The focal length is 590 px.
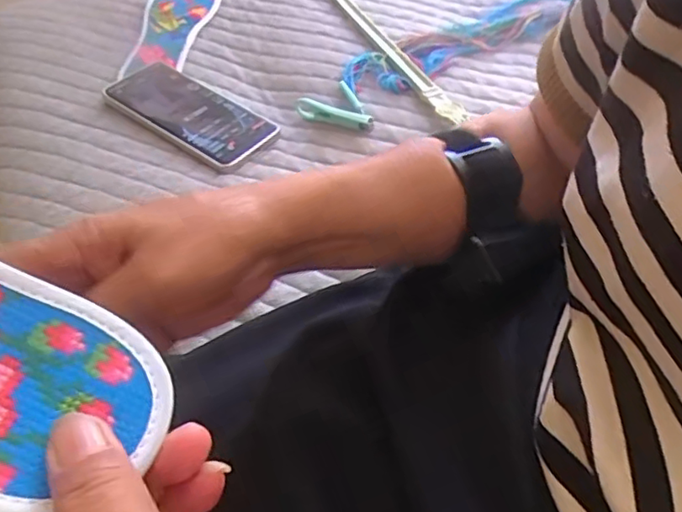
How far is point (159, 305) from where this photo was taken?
0.230 m

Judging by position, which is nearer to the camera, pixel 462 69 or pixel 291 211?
pixel 291 211

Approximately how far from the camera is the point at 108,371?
6.59 inches

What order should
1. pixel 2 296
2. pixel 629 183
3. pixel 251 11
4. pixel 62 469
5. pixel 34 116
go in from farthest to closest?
pixel 251 11
pixel 34 116
pixel 629 183
pixel 2 296
pixel 62 469

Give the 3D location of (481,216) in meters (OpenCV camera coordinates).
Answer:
(0.076, -0.021, 0.330)

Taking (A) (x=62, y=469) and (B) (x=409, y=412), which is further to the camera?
(B) (x=409, y=412)

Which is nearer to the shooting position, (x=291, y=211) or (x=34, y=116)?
(x=291, y=211)

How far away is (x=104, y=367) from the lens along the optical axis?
167mm

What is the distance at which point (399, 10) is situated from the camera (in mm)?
701

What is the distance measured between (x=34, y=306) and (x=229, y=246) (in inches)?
3.33

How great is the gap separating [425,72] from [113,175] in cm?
32.3

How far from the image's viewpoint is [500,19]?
668mm

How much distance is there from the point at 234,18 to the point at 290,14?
6.6cm

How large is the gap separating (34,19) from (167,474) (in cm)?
66.4

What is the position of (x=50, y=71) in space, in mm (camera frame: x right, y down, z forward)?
(-299, -190, 594)

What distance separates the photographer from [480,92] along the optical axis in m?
0.594

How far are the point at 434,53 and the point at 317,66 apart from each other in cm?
12.2

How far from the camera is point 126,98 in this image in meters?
0.553

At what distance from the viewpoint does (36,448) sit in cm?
15.0

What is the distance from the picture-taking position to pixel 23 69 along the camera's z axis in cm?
59.9

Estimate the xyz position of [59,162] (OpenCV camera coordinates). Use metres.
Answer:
(-0.247, -0.082, 0.509)

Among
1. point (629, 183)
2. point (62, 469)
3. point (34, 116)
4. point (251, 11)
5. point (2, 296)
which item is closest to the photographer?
point (62, 469)

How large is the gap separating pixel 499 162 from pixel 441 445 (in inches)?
5.97
